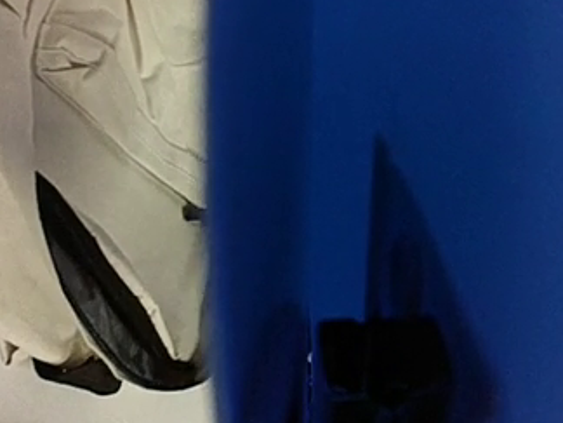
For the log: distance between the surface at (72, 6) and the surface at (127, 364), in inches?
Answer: 10.6 in
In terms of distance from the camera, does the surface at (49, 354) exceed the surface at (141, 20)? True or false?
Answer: False
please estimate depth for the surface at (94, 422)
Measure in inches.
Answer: 15.5 in
